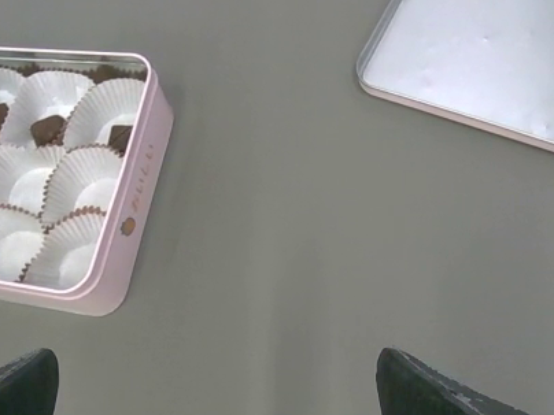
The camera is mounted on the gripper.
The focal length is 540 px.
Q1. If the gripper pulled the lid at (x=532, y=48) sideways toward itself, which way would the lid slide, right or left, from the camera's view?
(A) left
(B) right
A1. A

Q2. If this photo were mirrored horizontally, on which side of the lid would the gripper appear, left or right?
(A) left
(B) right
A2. B

